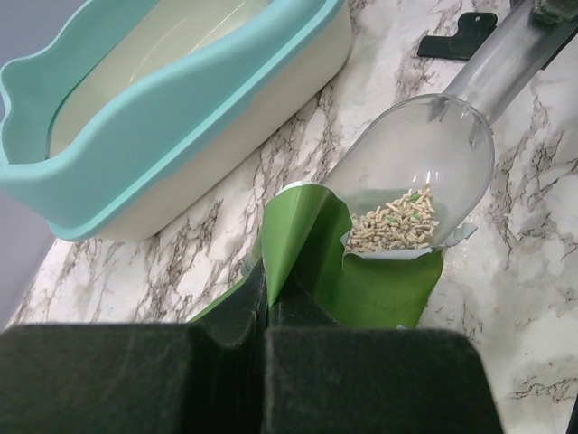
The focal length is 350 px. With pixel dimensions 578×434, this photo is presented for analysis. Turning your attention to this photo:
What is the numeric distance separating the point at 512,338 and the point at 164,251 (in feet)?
1.286

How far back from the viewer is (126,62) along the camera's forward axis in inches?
22.51

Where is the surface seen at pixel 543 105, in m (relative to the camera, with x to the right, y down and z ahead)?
(0.219, -0.101, 0.305)

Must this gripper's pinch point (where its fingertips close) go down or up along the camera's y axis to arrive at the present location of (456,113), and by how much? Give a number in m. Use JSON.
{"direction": "up", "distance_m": 0.065}

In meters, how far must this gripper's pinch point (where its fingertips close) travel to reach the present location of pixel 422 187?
0.080

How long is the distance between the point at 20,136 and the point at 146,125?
0.814ft

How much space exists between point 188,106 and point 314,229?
280mm

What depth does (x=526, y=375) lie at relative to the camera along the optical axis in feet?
0.805

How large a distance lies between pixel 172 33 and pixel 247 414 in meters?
0.640

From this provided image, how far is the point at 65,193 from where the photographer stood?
1.207 ft

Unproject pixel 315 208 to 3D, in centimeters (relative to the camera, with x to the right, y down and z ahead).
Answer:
(0.7, -0.4, 10.6)

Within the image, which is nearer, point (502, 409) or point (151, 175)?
point (502, 409)

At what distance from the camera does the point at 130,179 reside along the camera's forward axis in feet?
1.250

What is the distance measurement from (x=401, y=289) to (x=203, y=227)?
33.1cm

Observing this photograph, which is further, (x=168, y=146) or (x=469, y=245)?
(x=168, y=146)

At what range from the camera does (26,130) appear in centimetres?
48.8

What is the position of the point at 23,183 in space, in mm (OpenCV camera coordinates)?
(-270, -38, 352)

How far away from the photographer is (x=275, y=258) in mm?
101

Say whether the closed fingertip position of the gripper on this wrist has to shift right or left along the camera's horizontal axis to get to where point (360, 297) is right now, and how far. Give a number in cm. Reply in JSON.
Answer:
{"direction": "right", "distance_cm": 3.6}

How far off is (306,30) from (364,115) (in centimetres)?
10.7

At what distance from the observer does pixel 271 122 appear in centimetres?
41.7

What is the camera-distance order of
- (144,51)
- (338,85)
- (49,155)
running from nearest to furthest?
(338,85)
(49,155)
(144,51)

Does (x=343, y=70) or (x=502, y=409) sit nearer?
(x=502, y=409)

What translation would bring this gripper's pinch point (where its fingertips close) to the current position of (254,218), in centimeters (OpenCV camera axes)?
(-3.7, -2.2, 26.4)

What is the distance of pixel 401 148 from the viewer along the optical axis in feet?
0.552

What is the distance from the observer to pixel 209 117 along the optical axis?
0.365 m

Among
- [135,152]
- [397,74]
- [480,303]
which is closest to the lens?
[480,303]
